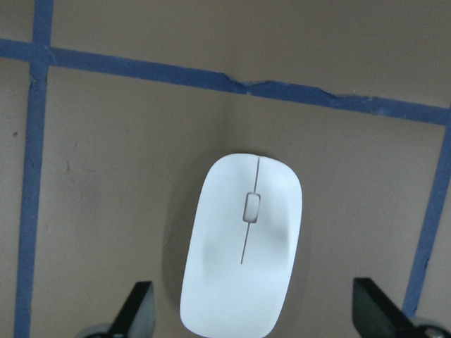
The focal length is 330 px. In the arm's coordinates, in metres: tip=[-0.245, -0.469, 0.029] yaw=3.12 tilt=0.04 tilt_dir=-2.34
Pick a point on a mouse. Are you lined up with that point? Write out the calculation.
Mouse: pixel (243, 243)
Going straight down, the gripper lands at: (248, 273)
Offset right in the picture ≈ -0.002 m
Offset up in the picture ≈ 0.017 m
Picture right, in the arm's axes = (cos(yaw), sin(yaw)) = (cos(3.12), sin(3.12)) = (-1.000, 0.022)
Picture up, in the arm's axes = (-sin(yaw), cos(yaw)) = (-0.022, -1.000)
Move = offset right · picture right + offset up · picture up = -0.002 · (-1.000, 0.022) + 0.017 · (-0.022, -1.000) = (0.002, -0.017) m
Goal = tip + move = (-0.245, -0.469) + (0.002, -0.017) = (-0.243, -0.486) m
Distance to move = √(0.002² + (-0.017)²) = 0.017 m
Lined up (within 0.02 m)? 0.017 < 0.02, so yes
